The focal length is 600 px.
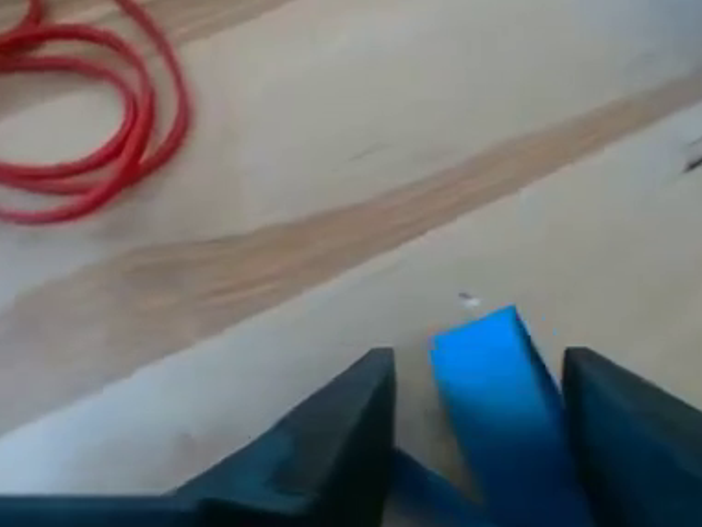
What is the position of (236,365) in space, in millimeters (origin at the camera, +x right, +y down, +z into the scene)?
(-21, 19, 115)

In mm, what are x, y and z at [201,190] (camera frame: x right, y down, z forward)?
(-29, -14, 123)

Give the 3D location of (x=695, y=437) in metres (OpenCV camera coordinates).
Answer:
(0.041, 0.021, 0.066)

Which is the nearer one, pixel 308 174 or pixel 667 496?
pixel 667 496

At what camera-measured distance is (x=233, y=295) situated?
118mm

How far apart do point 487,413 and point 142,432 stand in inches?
2.45

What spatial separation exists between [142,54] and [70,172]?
0.028m

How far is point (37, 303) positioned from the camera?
119mm

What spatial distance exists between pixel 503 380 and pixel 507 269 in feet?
0.096

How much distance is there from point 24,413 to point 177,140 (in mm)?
57

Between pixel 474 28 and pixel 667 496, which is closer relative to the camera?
pixel 667 496

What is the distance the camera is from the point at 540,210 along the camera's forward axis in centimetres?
12.0

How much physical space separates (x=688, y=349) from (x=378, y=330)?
0.063m

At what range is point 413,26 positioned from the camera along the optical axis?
129 millimetres

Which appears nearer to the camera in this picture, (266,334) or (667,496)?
(667,496)

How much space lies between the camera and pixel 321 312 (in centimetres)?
11.7

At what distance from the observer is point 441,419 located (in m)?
0.112

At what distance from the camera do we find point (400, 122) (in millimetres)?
125

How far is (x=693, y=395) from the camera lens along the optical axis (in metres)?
0.111

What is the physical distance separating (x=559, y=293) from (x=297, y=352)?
5.3 centimetres

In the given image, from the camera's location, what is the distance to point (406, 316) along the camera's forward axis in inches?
4.58
